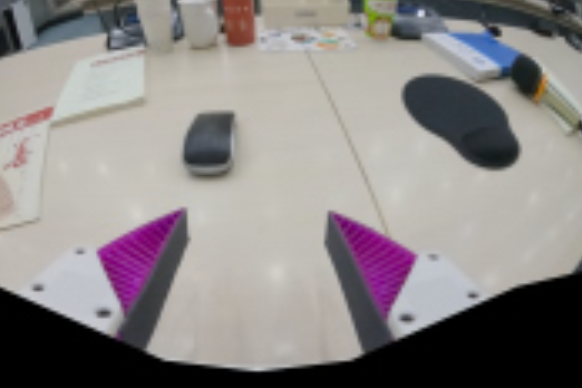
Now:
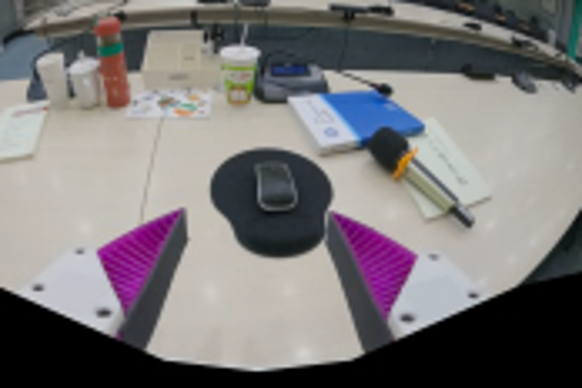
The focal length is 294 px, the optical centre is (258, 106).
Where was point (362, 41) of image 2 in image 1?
hidden
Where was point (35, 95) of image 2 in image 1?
[118, 45]
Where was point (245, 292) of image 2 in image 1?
[495, 205]
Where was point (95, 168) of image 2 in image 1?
[252, 103]
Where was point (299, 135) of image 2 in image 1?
[449, 65]
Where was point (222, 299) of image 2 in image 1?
[482, 217]
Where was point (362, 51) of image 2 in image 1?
hidden
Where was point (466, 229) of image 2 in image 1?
out of view
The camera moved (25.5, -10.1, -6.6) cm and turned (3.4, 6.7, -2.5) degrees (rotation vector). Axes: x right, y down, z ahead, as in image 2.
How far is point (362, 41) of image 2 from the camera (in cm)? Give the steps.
In image 1: hidden, so can't triangulate
Depth ≈ 280.6 cm
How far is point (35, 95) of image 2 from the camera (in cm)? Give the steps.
In image 1: (118, 45)
Lens distortion: too large to triangulate
Depth ≈ 68.3 cm
